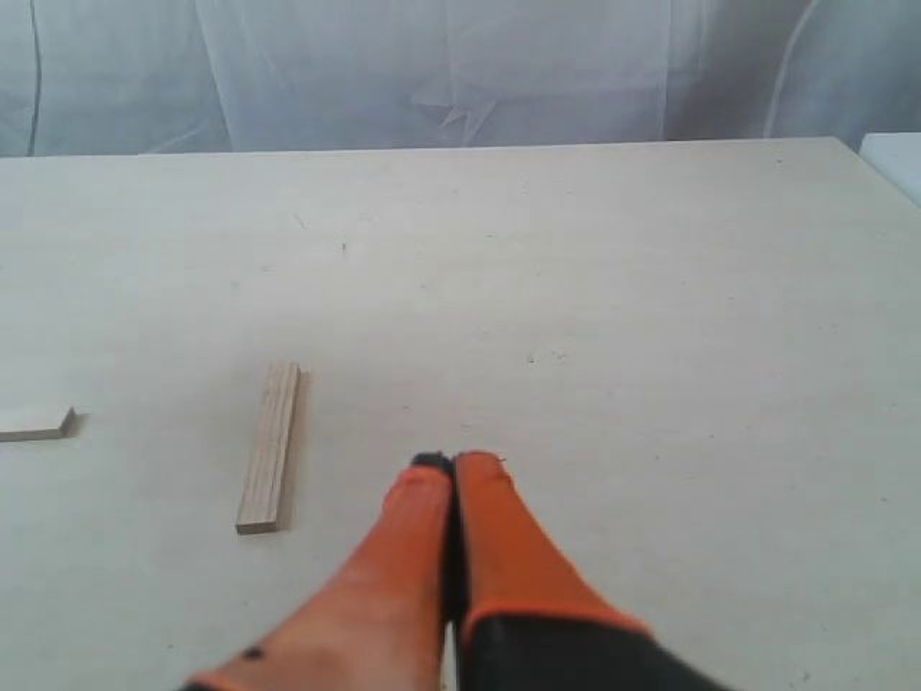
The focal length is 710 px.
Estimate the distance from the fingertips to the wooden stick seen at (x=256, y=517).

That's about 22.5 cm.

